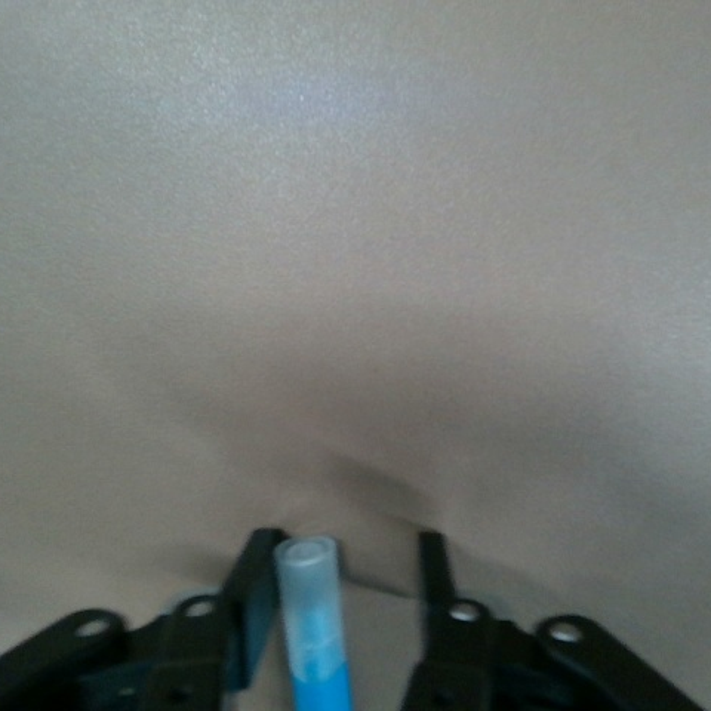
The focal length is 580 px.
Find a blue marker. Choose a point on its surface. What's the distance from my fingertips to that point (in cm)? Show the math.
Where the fingertips would meet: pixel (349, 566), depth ≈ 16.4 cm
Blue marker: pixel (314, 630), depth ≈ 14.9 cm
Forward = object depth − fingertip depth = 14.9 − 16.4 = -1.5 cm
Right of the fingertips ≈ -0.8 cm
Down from the fingertips ≈ 1.2 cm
Straight-line distance = √(forward² + right² + down²) = √((-1.5)² + (-0.8)² + 1.2²) = 2.1 cm
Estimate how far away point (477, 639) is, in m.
0.108
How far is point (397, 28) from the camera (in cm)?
13.3
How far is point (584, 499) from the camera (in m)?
0.153
